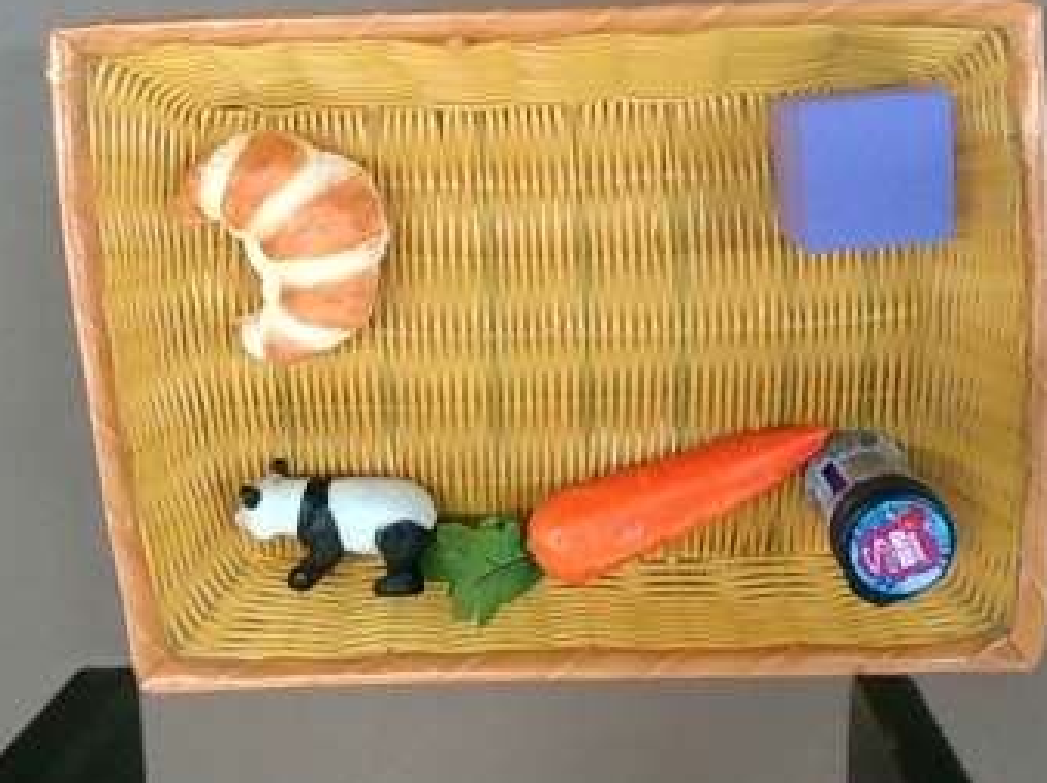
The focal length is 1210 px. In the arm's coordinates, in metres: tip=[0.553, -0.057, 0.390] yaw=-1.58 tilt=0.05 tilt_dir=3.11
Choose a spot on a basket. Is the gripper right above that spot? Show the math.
Basket: at (599, 307)
Where the gripper would land: (549, 314)
Error right in the picture ~ 0.023 m
Error up in the picture ~ 0.003 m
Picture right, in the arm's axes = (cos(yaw), sin(yaw)) = (cos(-1.58), sin(-1.58)) = (-0.009, -1.000)
Picture up, in the arm's axes = (-sin(yaw), cos(yaw)) = (1.000, -0.009)
Move = error right * picture right + error up * picture up = 0.023 * (-0.009, -1.000) + 0.003 * (1.000, -0.009) = (0.003, -0.023) m
New position = tip + move = (0.553, -0.057) + (0.003, -0.023) = (0.556, -0.080) m
Distance to move = sqrt(0.003**2 + (-0.023)**2) = 0.023 m
Lined up (within 0.02 m)? 0.023 >= 0.02, so no
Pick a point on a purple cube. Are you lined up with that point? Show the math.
Purple cube: at (859, 156)
Where the gripper would land: (549, 314)
Error right in the picture ~ 0.125 m
Error up in the picture ~ 0.072 m
Picture right, in the arm's axes = (cos(yaw), sin(yaw)) = (cos(-1.58), sin(-1.58)) = (-0.009, -1.000)
Picture up, in the arm's axes = (-sin(yaw), cos(yaw)) = (1.000, -0.009)
Move = error right * picture right + error up * picture up = 0.125 * (-0.009, -1.000) + 0.072 * (1.000, -0.009) = (0.071, -0.126) m
New position = tip + move = (0.553, -0.057) + (0.071, -0.126) = (0.624, -0.183) m
Distance to move = sqrt(0.071**2 + (-0.126)**2) = 0.145 m
Lined up (within 0.02 m)? 0.145 >= 0.02, so no
